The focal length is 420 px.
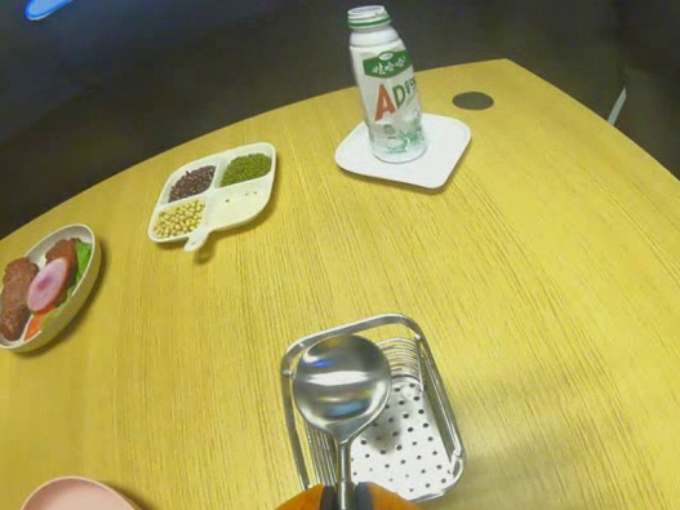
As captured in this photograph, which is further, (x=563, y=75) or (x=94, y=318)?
(x=563, y=75)

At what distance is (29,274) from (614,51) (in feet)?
3.073

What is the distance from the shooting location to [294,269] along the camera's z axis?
38.0 cm

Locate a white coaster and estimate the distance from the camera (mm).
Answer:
(443,164), 415 mm

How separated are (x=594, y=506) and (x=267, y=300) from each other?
312 mm

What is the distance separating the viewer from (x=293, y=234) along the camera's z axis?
1.357 ft

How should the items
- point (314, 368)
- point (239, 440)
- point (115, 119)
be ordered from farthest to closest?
point (115, 119), point (239, 440), point (314, 368)

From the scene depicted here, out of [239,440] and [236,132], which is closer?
[239,440]

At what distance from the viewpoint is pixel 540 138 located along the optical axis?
1.407 feet

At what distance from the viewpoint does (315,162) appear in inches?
19.63

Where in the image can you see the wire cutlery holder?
[438,429]

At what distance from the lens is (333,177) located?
1.528ft

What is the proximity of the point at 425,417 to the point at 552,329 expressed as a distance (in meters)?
0.121

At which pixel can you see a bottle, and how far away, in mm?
(386, 83), 358 mm

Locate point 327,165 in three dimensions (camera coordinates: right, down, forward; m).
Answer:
(-0.015, -0.120, 0.486)

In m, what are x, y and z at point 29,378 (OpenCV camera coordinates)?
(-0.358, 0.142, 0.367)

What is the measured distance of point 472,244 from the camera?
1.146 ft

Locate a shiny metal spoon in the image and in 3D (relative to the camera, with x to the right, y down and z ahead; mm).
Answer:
(341, 384), at (0, 58, 160)

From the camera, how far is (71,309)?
394 millimetres

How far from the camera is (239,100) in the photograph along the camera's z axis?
59.5 cm

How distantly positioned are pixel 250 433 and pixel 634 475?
270 mm
